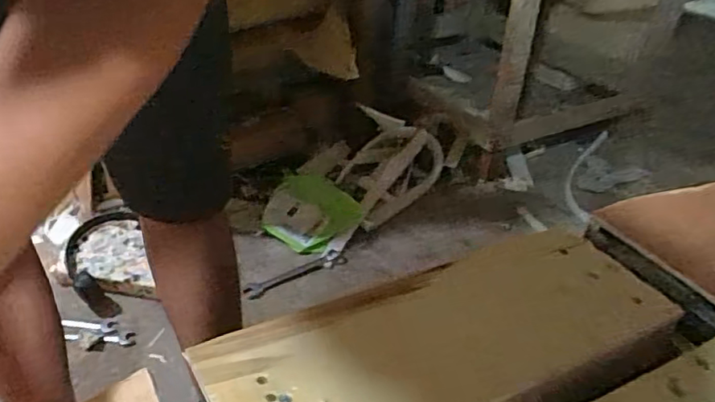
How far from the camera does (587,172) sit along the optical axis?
4.723 ft

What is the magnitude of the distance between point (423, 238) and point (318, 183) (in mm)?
261

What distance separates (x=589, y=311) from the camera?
1.948 ft

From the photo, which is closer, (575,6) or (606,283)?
(606,283)

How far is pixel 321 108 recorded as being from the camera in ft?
4.53

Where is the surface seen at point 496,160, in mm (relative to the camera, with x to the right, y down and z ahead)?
(319, -94, 1455)

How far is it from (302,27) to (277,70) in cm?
12.2

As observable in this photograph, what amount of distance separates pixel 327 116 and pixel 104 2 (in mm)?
1117

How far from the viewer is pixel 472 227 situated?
1.29 metres

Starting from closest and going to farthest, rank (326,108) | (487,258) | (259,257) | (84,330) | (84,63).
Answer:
(84,63) < (487,258) < (84,330) < (259,257) < (326,108)

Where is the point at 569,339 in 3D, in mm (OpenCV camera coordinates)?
(198, 134, 592)

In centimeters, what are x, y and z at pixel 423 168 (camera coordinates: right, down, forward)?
(14.4, -7.4, 139.5)

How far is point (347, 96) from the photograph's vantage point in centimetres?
141.1

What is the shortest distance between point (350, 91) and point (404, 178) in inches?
9.72

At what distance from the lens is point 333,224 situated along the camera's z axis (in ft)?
4.13

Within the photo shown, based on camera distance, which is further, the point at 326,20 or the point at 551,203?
the point at 551,203

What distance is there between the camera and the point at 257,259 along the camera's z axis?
1.20 m

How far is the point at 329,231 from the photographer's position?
124.9cm

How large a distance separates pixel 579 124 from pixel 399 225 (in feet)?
2.27

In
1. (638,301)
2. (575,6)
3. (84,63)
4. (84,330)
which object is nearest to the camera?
(84,63)

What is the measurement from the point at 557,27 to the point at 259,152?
3.361 feet

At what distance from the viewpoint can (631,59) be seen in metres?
1.80

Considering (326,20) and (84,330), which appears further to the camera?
(326,20)
